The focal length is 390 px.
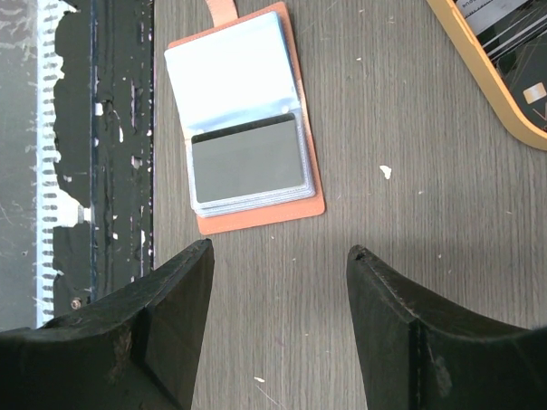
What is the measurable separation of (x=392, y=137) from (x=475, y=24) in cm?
8.3

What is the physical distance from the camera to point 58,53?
36.4 centimetres

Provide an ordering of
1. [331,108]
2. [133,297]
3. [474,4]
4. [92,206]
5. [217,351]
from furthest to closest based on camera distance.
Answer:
[92,206], [217,351], [331,108], [474,4], [133,297]

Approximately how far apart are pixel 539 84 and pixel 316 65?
0.14 metres

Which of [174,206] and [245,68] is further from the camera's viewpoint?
[174,206]

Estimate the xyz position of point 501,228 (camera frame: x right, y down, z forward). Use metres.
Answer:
(0.147, 0.015, 0.247)

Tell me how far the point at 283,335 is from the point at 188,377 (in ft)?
0.62

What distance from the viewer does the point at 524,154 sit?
0.24m

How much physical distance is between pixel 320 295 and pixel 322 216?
58mm

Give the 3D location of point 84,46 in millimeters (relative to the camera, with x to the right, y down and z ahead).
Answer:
(-169, -142, 353)

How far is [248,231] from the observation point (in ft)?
1.00

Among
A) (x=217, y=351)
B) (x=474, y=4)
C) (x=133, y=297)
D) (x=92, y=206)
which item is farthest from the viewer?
(x=92, y=206)

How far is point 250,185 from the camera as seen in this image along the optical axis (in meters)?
0.29

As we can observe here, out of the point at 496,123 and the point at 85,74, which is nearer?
the point at 496,123

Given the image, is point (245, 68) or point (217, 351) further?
point (217, 351)

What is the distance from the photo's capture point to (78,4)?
35.7cm

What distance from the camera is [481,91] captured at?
9.87 inches

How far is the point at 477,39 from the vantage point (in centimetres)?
23.1

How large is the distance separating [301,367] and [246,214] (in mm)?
121

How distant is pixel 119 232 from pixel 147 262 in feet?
0.12

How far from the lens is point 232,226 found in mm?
306

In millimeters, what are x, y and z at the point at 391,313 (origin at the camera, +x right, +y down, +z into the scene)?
(27, 24, 87)

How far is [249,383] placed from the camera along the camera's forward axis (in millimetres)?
305
